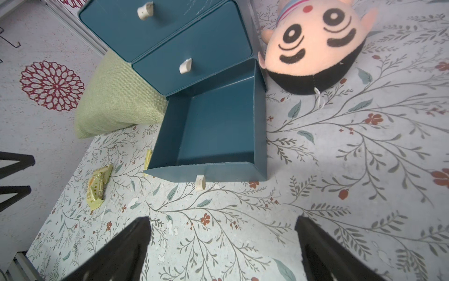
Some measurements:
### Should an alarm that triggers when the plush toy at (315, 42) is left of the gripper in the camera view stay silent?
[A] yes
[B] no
[A]

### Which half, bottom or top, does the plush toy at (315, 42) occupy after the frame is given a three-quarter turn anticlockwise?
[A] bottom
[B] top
[A]

